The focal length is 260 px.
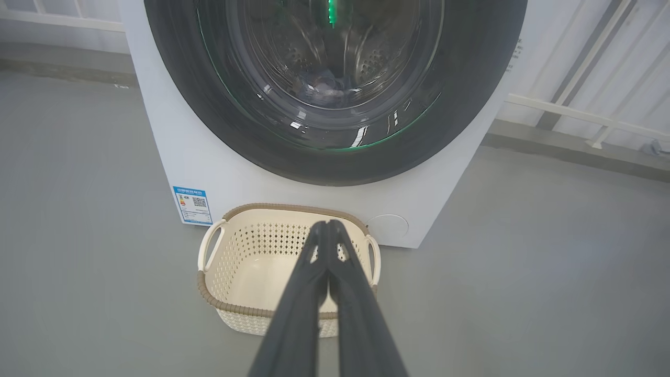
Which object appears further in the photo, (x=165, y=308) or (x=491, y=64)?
(x=165, y=308)

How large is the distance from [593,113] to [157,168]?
2.016 meters

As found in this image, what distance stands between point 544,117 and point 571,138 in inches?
7.75

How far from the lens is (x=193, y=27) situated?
0.324 metres

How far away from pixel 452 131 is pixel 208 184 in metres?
0.457

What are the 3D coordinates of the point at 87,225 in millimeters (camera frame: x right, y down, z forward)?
(-567, 98, 547)

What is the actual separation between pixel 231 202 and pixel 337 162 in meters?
0.256

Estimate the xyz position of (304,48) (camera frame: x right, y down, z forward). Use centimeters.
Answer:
(-4.9, -21.0, 39.5)

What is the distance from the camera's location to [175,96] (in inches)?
15.37

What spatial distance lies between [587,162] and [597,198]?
0.378 metres

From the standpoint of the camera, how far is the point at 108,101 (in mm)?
871

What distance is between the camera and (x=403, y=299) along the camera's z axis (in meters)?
0.546

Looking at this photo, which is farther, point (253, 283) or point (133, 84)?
point (133, 84)

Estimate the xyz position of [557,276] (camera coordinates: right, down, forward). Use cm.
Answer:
(60.7, 26.0, 67.2)

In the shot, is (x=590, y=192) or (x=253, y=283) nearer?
(x=253, y=283)

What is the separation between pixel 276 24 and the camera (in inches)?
14.70

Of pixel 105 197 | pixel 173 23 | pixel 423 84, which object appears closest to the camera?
pixel 173 23

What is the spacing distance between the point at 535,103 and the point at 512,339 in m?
1.242

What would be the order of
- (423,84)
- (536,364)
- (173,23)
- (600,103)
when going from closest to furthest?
(173,23)
(423,84)
(536,364)
(600,103)

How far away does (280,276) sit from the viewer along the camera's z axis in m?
0.542

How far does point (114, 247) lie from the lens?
1.725 feet

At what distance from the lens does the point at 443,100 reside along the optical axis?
0.366m

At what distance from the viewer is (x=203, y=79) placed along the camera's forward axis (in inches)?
14.05
